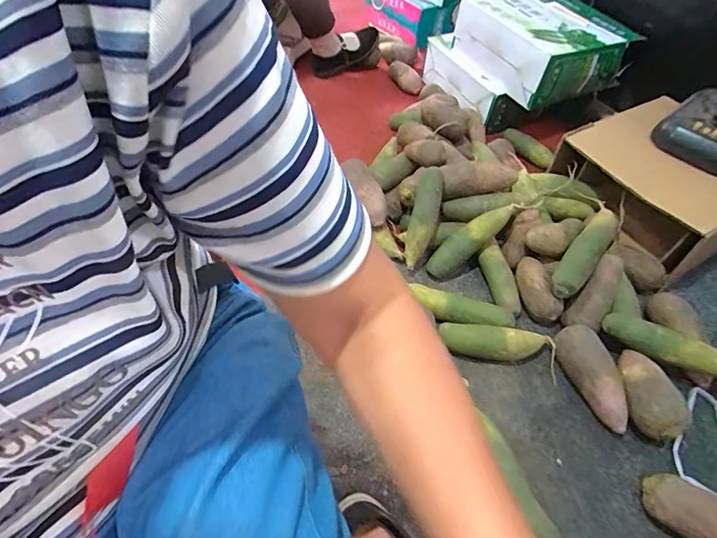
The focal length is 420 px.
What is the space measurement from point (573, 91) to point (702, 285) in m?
0.601

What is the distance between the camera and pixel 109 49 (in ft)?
0.430

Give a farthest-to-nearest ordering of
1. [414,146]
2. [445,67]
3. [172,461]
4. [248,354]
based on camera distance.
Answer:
[445,67]
[414,146]
[248,354]
[172,461]

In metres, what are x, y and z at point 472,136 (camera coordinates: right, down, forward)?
(0.301, -0.349, 1.099)

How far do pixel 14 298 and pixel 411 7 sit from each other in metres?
1.491

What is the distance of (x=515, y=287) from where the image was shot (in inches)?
31.82

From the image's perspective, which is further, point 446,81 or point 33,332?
point 446,81

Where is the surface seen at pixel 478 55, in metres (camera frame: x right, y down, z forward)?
(0.323, -0.573, 1.116)

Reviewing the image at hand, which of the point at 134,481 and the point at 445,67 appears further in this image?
the point at 445,67

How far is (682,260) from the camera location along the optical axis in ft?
2.638

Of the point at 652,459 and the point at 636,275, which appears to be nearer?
the point at 652,459

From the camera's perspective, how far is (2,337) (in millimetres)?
176

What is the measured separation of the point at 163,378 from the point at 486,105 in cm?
114.4

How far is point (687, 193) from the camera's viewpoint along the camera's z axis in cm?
91.1

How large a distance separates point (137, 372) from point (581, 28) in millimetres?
1242

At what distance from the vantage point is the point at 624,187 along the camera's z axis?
2.780 ft

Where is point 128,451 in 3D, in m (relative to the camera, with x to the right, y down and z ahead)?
(-0.148, 0.117, 0.267)

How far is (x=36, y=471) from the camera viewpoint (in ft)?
0.664

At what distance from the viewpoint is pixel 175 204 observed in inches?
7.45

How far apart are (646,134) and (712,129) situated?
0.107m

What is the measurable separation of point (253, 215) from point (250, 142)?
0.036 meters

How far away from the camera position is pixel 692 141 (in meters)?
0.834

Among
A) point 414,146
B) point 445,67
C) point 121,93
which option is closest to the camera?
point 121,93
